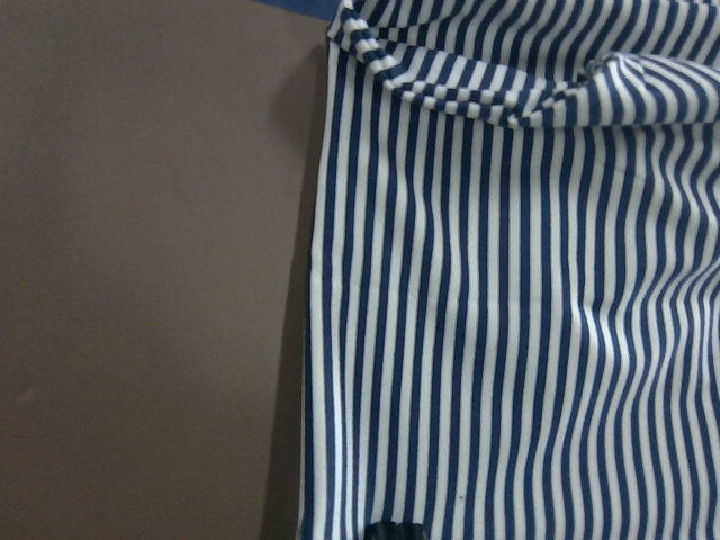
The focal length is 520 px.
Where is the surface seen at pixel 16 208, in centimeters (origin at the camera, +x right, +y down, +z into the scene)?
(-9.7, -1.8, 14.6)

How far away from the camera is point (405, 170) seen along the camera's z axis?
0.18 m

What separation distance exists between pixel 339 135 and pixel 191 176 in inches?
1.97

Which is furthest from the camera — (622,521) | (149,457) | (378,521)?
(622,521)

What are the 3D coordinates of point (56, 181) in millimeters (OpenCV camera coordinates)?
(-87, -26, 150)

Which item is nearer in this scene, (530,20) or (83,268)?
(83,268)

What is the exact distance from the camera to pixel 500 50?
20.1 cm

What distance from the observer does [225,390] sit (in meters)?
0.15

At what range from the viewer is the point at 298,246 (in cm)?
16.6

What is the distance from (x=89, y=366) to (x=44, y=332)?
0.01 metres

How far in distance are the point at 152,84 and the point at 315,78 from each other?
0.169 feet

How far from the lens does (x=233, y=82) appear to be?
0.17 metres

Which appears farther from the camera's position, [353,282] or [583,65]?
[583,65]

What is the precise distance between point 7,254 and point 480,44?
0.17m

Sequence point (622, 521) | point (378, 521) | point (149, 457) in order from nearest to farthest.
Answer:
point (149, 457), point (378, 521), point (622, 521)

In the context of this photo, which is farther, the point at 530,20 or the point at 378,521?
the point at 530,20

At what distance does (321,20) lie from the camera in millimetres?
180

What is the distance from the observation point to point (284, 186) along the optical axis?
16.6cm

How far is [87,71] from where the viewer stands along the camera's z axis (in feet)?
0.51

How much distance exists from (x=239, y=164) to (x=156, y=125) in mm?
27

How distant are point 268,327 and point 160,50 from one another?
0.09m

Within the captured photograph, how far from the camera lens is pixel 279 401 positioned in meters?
0.16

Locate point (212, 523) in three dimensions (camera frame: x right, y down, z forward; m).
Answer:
(-0.042, 0.070, 0.146)
